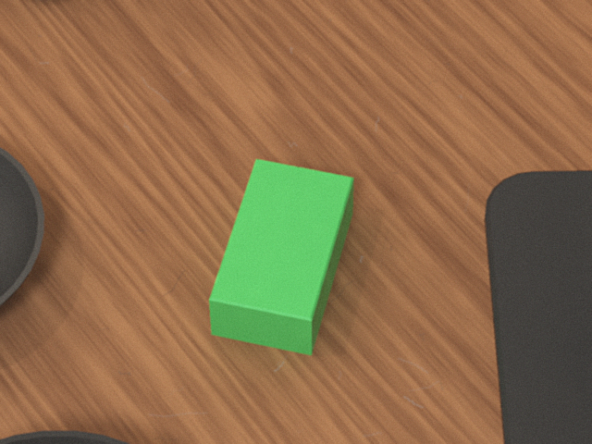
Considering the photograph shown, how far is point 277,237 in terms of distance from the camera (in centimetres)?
95.0

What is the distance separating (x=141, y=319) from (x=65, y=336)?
0.120ft

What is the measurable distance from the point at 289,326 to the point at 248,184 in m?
0.079

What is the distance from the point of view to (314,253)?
94.4 cm

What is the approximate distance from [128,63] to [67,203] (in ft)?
0.313

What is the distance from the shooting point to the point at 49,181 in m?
1.009

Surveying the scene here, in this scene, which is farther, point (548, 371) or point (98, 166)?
point (98, 166)

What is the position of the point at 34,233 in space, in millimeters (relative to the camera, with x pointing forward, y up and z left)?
(951, -5, 123)

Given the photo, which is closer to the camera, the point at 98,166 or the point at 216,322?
the point at 216,322

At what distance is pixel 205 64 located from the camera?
105.5cm

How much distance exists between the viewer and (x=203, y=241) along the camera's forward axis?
0.986 meters

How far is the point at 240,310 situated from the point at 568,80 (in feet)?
0.765

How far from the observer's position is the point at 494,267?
0.964 m

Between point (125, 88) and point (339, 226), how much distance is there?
0.520 feet

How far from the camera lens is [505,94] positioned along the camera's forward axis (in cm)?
104.2

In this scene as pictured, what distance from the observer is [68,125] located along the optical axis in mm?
1031

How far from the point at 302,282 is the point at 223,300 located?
0.037 m

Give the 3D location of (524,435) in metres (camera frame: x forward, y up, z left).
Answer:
(0.909, -0.096, -0.103)

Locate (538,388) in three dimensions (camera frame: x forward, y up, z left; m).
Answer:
(0.923, -0.076, -0.111)

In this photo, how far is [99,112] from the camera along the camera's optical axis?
40.78 inches
